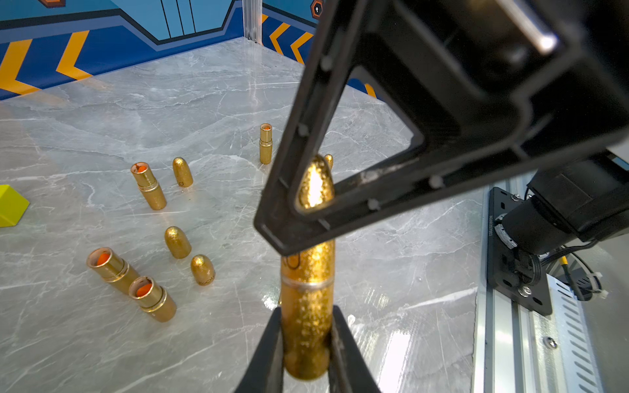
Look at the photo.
Is the spot at 325,289 at a shallower depth than the spot at 218,165?
Answer: Yes.
what's the gap in depth from the gold glitter lipstick seen at 308,307 to the spot at 236,292
(Unit: meters)
Answer: 0.154 m.
Which one is less deep in the scene, the spot at 217,71 or the spot at 127,110?
Answer: The spot at 127,110.
Tell me which of the spot at 67,31 and the spot at 489,262 is more distant from the lens.
Answer: The spot at 67,31.
